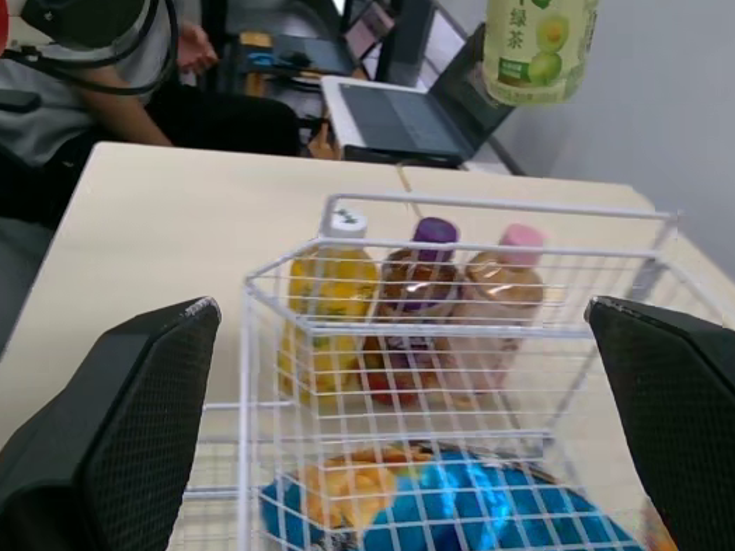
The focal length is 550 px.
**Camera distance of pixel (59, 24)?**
~0.287 m

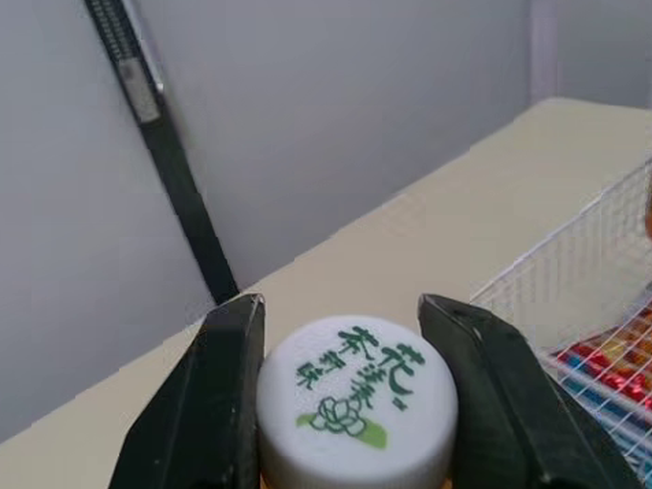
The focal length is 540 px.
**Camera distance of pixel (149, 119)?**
~0.682 m

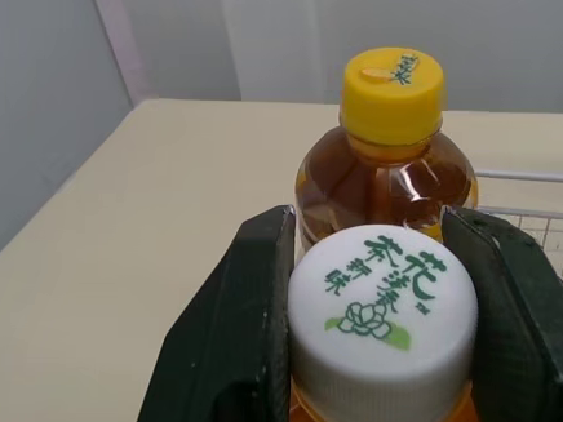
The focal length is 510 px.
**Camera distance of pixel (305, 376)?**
~0.078 m

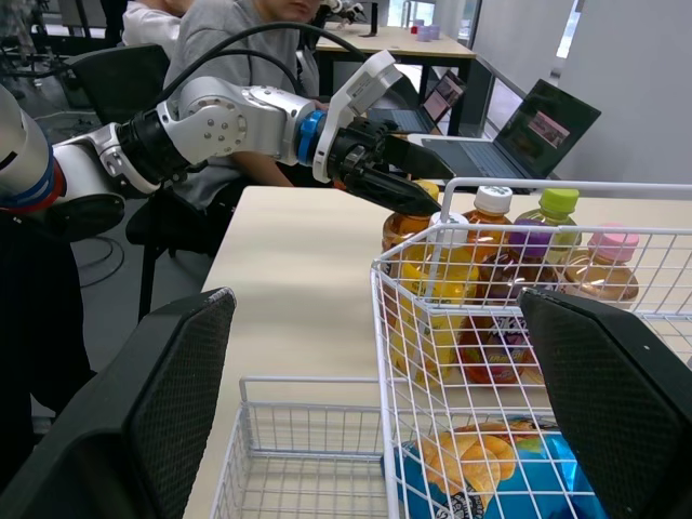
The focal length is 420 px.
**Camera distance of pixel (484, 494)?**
~0.217 m

